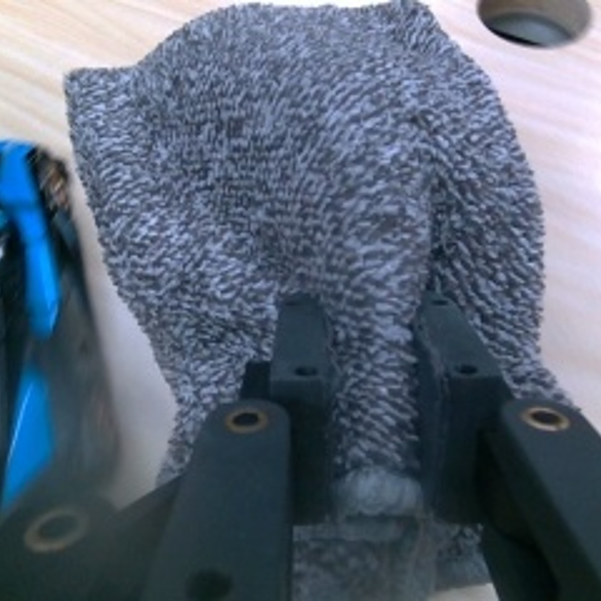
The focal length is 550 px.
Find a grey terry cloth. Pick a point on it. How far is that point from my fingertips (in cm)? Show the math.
Where the fingertips would meet: at (357, 331), depth ≈ 11.2 cm
Grey terry cloth: at (301, 161), depth ≈ 10.0 cm
Ahead = object depth - fingertip depth = 10.0 - 11.2 = -1.2 cm
Right of the fingertips ≈ -1.1 cm
Down from the fingertips ≈ -3.2 cm
Distance = √(ahead² + right² + down²) = √((-1.2)² + (-1.1)² + (-3.2)²) = 3.6 cm
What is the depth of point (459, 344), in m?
0.081
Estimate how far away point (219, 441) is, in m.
0.065
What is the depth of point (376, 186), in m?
0.093
